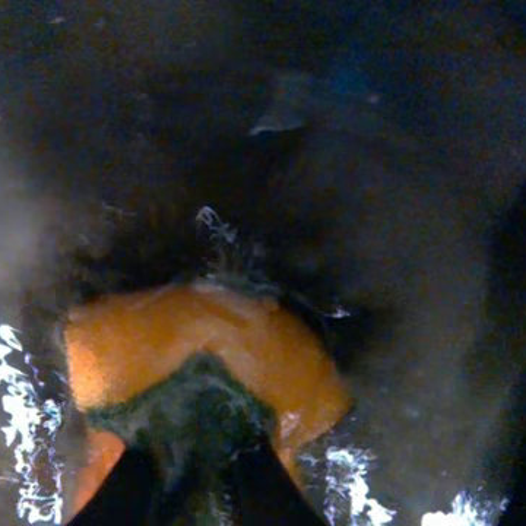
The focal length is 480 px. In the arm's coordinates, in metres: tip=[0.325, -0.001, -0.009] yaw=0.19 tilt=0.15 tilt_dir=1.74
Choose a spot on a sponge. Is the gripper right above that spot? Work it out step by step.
Sponge: at (165, 344)
Where the gripper would land: (194, 431)
Gap right in the image ≈ -0.004 m
Gap up in the image ≈ 0.025 m
Image right, in the arm's axes = (cos(yaw), sin(yaw)) = (cos(0.19), sin(0.19)) = (0.982, 0.189)
Image up, in the arm's axes = (-sin(yaw), cos(yaw)) = (-0.189, 0.982)
Move = gap right × image right + gap up × image up = -0.004 × (0.982, 0.189) + 0.025 × (-0.189, 0.982) = (-0.009, 0.024) m
Goal = tip + move = (0.325, -0.001) + (-0.009, 0.024) = (0.316, 0.023) m
Length of the move = √((-0.009)² + 0.024²) = 0.026 m
Lined up (within 0.02 m)? 0.026 ≥ 0.02, so no
